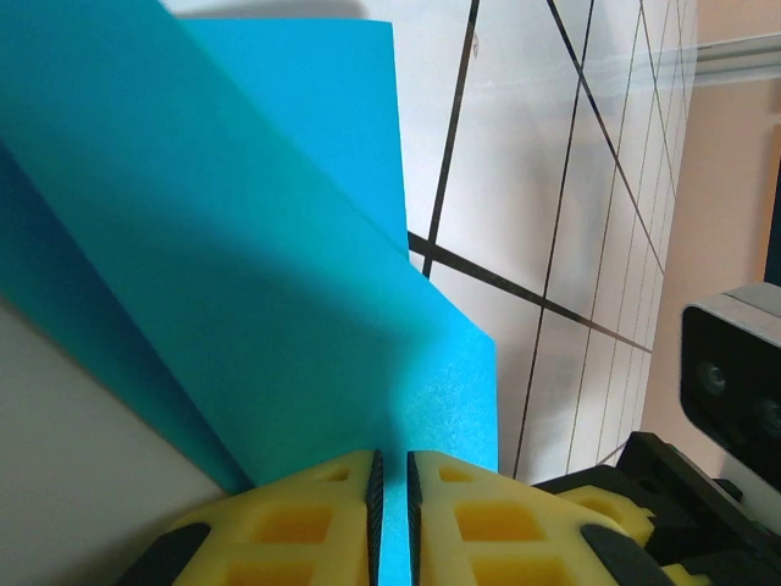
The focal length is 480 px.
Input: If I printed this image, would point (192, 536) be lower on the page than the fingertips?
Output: Yes.
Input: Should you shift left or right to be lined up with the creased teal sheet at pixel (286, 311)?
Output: Left.
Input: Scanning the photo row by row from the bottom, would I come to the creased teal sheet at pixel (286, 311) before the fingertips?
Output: No.
